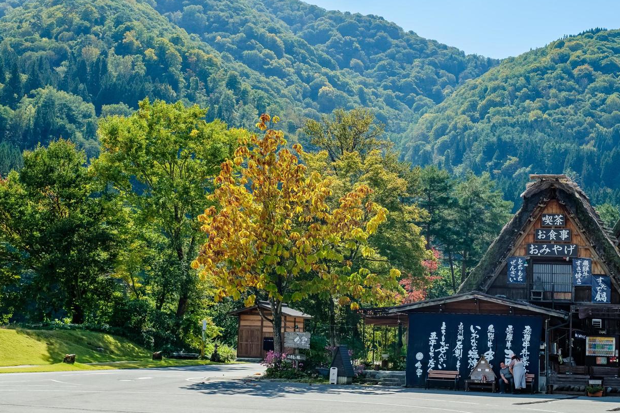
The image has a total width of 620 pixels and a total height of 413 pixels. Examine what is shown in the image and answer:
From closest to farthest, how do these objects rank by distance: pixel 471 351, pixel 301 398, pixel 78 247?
pixel 301 398 < pixel 471 351 < pixel 78 247

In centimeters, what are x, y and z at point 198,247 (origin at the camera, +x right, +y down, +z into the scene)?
(-774, 285, 5292)

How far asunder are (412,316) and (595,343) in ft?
34.2

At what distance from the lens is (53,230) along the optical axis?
4700cm

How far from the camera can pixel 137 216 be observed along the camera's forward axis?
51750 millimetres

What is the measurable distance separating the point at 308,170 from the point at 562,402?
30517mm

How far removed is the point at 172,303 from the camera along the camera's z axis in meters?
55.5

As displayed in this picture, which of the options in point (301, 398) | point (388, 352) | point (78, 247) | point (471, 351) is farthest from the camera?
point (78, 247)

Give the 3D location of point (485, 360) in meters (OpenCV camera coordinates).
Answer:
(7.28, 6.40, 31.54)

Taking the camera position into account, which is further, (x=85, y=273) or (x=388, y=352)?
(x=85, y=273)

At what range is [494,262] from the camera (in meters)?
40.0

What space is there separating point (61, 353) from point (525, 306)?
79.5ft

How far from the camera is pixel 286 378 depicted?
109 feet

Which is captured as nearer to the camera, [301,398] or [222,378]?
[301,398]

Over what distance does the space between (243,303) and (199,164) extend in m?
14.4

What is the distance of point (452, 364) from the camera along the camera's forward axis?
105 feet

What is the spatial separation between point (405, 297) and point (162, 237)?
1908 centimetres

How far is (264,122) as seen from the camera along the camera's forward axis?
33.6 metres

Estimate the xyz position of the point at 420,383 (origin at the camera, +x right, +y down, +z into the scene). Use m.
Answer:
(4.71, 7.51, 32.29)

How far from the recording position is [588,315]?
114 feet

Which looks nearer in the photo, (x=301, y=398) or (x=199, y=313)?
(x=301, y=398)

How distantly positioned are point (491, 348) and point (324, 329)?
76.9ft

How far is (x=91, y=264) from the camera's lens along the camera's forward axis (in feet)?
158
